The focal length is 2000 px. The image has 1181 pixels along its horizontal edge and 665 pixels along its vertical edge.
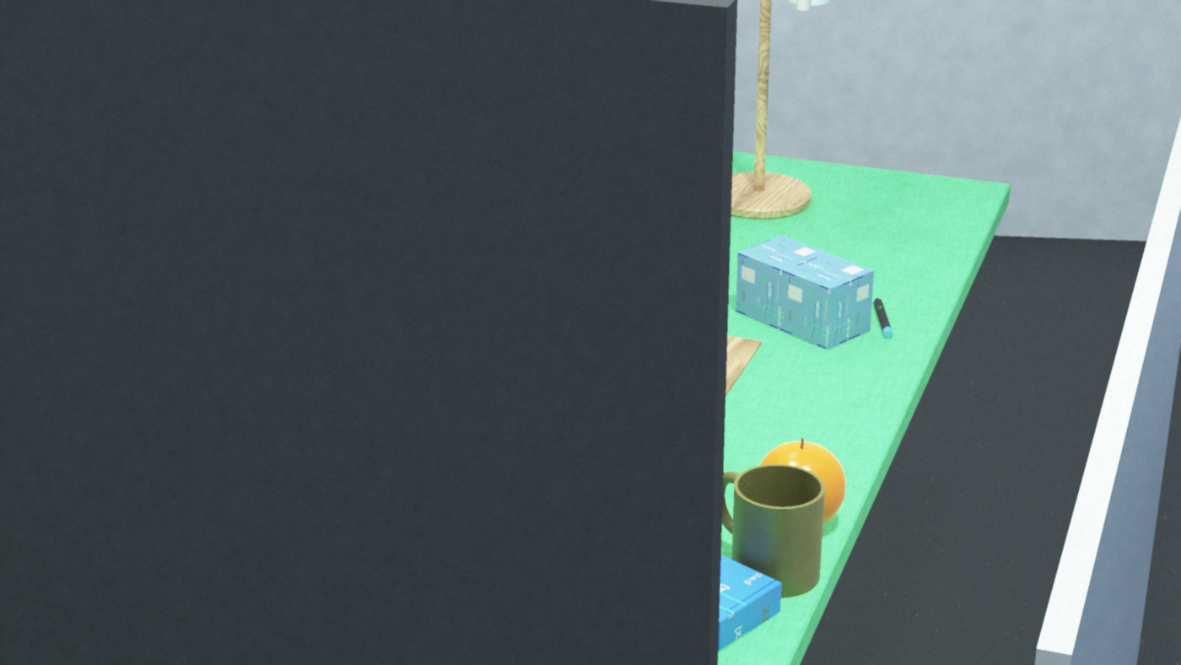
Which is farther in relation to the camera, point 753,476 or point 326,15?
point 753,476

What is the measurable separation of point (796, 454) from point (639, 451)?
0.517 metres

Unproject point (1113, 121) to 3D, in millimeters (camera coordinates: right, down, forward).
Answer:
(1057, -426, 4045)

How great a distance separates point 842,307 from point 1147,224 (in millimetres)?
2314

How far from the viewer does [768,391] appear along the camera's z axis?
1931 millimetres

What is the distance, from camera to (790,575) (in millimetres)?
1595

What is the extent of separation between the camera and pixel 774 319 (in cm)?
205.6

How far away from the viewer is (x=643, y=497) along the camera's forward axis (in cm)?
119.0

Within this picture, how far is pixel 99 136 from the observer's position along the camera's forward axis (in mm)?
1217

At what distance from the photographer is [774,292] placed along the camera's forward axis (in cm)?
204.4

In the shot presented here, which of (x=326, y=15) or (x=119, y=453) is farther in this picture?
(x=119, y=453)

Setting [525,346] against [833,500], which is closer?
[525,346]

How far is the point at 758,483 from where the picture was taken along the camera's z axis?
163.4cm

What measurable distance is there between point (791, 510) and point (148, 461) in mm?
519

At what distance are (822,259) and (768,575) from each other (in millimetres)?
536

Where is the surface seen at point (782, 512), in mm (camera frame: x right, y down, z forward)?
(150, 141, 1568)

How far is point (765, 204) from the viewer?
2.335 meters

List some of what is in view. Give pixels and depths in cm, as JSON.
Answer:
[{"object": "box", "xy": [804, 292], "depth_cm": 201.2}]
